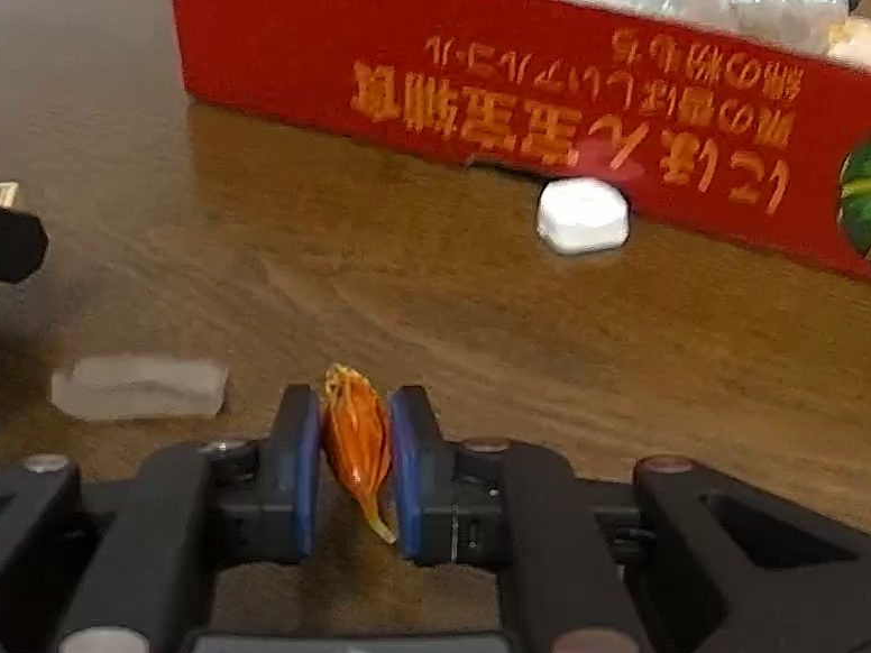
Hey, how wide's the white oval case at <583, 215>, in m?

I'd say 0.031 m.

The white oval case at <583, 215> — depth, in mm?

254 mm or so.

